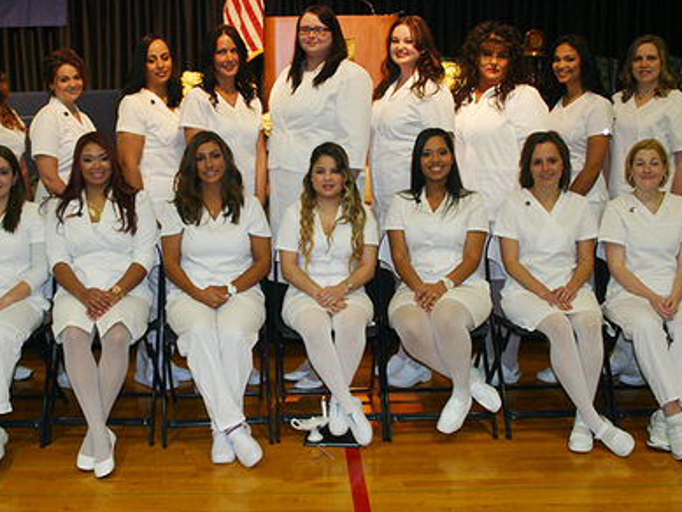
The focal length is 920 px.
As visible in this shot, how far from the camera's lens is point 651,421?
154 inches

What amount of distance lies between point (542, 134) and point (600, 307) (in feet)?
2.54

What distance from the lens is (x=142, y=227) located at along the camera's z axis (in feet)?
12.8

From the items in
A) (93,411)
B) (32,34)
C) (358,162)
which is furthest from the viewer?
(32,34)

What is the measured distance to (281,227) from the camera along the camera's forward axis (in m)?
4.01

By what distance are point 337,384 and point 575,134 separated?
5.71ft

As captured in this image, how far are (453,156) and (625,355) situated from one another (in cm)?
134

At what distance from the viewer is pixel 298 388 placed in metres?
4.38

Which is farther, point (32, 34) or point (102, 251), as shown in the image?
point (32, 34)

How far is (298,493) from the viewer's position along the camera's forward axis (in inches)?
134

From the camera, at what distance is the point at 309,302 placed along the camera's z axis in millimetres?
3911

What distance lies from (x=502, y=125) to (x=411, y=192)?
2.17 ft

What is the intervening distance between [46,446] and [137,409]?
516 mm

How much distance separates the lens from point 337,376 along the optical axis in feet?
12.4

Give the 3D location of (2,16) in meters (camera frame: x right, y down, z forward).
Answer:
(-3.26, -2.31, 8.59)

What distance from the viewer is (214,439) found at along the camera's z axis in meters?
3.70

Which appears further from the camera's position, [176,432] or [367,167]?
[367,167]

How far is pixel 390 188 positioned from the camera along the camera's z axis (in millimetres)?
4471

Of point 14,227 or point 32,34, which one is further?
point 32,34

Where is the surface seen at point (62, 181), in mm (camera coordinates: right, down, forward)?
(-1376, -367, 4458)

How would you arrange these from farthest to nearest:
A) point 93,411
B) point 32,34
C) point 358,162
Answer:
1. point 32,34
2. point 358,162
3. point 93,411

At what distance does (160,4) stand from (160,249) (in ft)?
17.9

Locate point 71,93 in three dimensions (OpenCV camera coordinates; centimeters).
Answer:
(-135, -81, 449)
